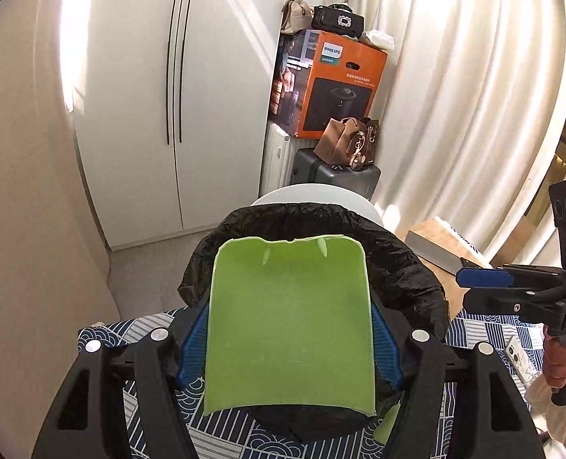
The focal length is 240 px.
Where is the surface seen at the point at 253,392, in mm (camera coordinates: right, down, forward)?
(-12, 66, 83)

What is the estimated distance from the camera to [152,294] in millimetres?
1129

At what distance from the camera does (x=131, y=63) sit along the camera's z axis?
0.699 metres

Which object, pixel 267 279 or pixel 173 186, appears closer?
pixel 267 279

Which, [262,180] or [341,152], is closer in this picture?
[341,152]

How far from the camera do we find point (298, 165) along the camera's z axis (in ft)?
3.883

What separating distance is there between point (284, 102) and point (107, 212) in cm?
110.2

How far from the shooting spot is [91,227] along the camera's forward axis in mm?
947

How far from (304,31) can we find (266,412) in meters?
1.209

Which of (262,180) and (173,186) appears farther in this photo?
(262,180)

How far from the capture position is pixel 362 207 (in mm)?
587

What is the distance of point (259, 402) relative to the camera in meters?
0.081

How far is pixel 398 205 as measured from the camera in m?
1.153

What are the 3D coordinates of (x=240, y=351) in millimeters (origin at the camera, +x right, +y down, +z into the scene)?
(-18, 50, 91)

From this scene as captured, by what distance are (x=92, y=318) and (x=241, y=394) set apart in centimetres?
98.5

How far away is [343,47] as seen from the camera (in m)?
0.806

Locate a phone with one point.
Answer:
(521, 359)

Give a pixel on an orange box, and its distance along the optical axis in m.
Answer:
[329,82], 0.925 m

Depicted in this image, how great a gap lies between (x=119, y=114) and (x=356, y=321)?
3.900ft

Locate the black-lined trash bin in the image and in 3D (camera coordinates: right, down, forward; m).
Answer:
[408, 279], at (0.134, 0.055, 0.234)
